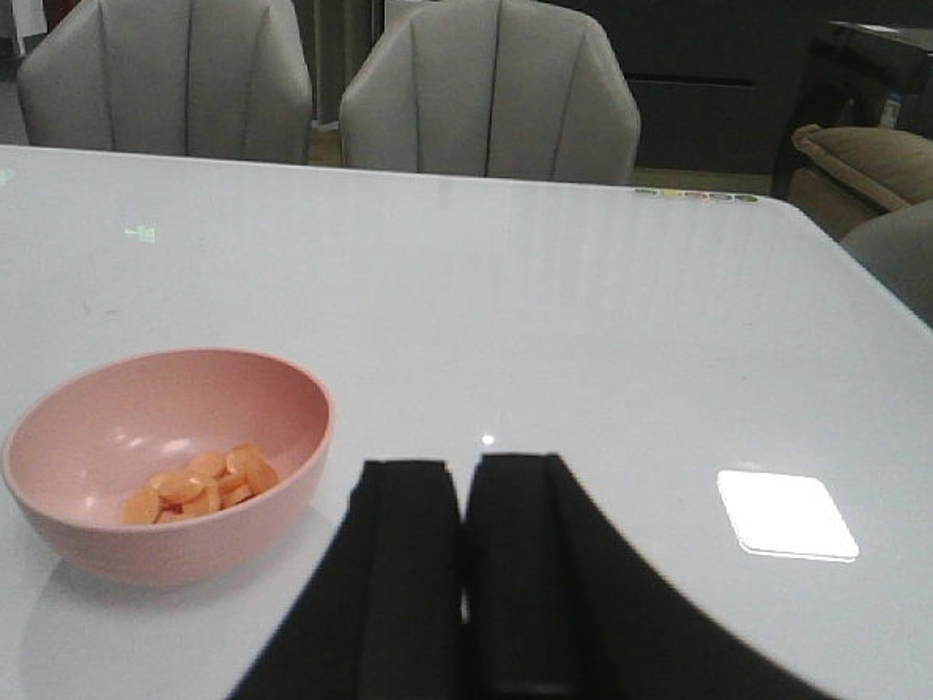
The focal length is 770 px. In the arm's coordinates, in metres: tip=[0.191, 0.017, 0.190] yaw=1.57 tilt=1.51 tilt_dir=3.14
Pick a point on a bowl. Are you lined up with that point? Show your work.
Bowl: at (136, 417)
Spot straight below the gripper: (464, 516)
Offset right in the image ≈ -0.150 m
Offset up in the image ≈ 0.223 m
Image right, in the arm's axes = (cos(yaw), sin(yaw)) = (cos(1.57), sin(1.57)) = (0.001, 1.000)
Image up, in the arm's axes = (-sin(yaw), cos(yaw)) = (-1.000, 0.001)
Move = offset right · image right + offset up · image up = -0.150 · (0.001, 1.000) + 0.223 · (-1.000, 0.001) = (-0.223, -0.150) m
New position = tip + move = (0.191, 0.017) + (-0.223, -0.150) = (-0.032, -0.133) m
Length of the move = √((-0.223)² + (-0.150)²) = 0.269 m
Lined up (within 0.02 m)? 0.269 ≥ 0.02, so no
